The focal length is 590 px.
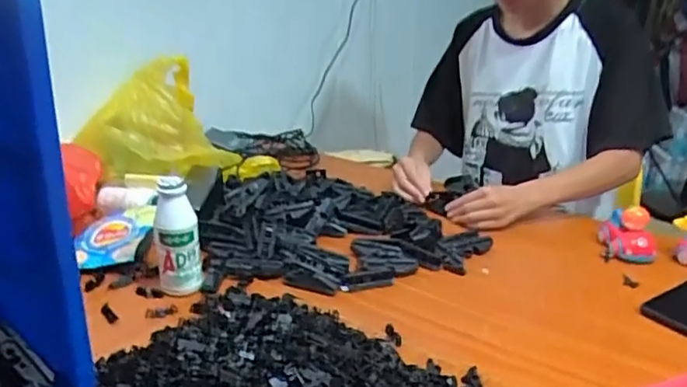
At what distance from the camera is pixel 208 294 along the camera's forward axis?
72.6cm

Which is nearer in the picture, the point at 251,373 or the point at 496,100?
the point at 251,373

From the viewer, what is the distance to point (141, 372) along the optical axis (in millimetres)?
522

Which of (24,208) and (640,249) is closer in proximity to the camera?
(24,208)

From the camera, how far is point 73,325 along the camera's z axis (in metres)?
0.487

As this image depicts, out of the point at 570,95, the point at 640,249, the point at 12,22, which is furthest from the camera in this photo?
the point at 570,95

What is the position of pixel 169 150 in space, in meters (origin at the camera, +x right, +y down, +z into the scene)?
(-0.296, -0.073, 1.004)

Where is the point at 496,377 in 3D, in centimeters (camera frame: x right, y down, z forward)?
(15.5, 18.6, 59.7)

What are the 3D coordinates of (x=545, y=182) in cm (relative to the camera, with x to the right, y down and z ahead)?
(35.0, -2.0, 102.3)

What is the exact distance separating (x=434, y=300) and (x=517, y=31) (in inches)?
32.35

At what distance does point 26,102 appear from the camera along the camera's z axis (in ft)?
1.375

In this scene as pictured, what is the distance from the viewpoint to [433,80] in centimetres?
146.2

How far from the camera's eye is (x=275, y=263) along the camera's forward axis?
0.792 metres

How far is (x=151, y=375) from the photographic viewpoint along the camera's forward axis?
1.676 feet

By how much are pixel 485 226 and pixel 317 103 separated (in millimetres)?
676

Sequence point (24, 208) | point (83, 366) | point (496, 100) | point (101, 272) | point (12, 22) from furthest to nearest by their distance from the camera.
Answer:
point (496, 100), point (101, 272), point (83, 366), point (24, 208), point (12, 22)

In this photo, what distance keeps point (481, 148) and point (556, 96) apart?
195 mm

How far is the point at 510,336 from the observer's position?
0.675 m

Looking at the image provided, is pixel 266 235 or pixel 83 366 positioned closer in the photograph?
pixel 83 366

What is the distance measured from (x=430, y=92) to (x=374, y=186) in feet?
0.955

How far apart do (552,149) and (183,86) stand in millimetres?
730

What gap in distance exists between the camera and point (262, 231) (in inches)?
32.98

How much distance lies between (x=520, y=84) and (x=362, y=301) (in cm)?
78.7
